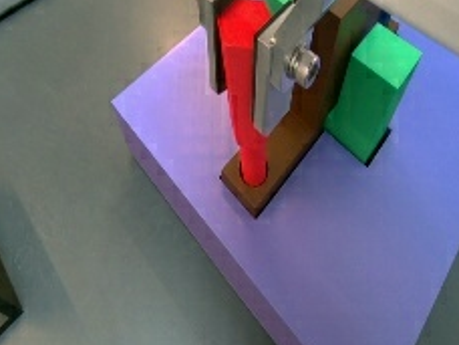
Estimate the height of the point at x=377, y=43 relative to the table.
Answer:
55 mm.
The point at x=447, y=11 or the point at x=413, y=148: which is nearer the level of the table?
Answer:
The point at x=413, y=148.
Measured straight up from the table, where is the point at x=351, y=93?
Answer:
35 mm.
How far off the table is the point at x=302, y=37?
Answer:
104 mm.
